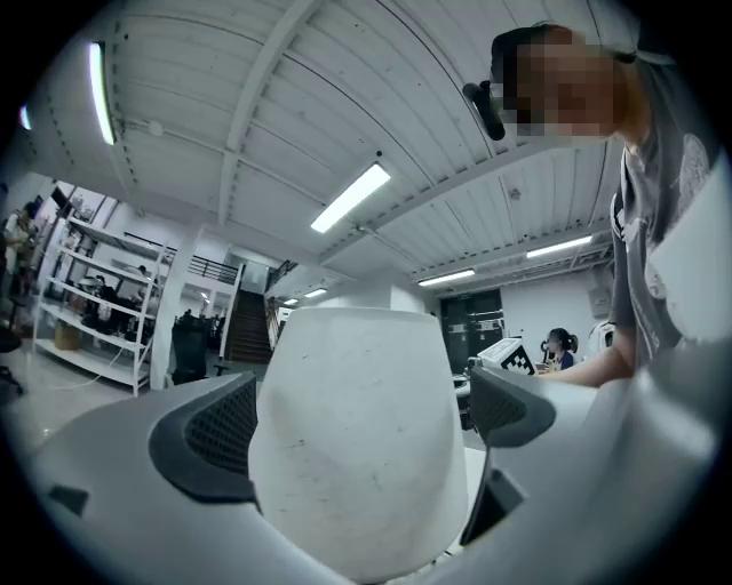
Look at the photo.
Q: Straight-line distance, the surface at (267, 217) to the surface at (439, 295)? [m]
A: About 4.603 m.
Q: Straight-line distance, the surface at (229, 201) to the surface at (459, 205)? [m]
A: About 3.397 m.
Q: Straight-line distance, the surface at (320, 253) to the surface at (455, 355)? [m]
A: About 4.416 m.
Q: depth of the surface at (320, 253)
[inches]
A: About 140.3 in.
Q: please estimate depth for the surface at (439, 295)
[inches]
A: About 188.2 in.
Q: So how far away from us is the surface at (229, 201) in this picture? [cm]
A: About 206.4 cm.
